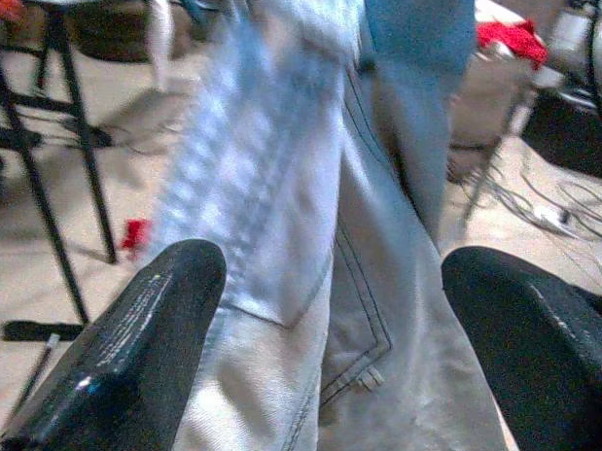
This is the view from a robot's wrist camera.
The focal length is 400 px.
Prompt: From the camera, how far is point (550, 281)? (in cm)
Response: 7.5 centimetres

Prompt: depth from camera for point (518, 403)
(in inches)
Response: 3.0 inches

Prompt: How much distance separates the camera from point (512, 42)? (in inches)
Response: 36.1 inches

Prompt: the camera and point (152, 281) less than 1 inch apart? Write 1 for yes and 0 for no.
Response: 0

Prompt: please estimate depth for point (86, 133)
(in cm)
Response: 86.8 centimetres

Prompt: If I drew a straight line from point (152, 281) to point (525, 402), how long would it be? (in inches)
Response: 2.9 inches

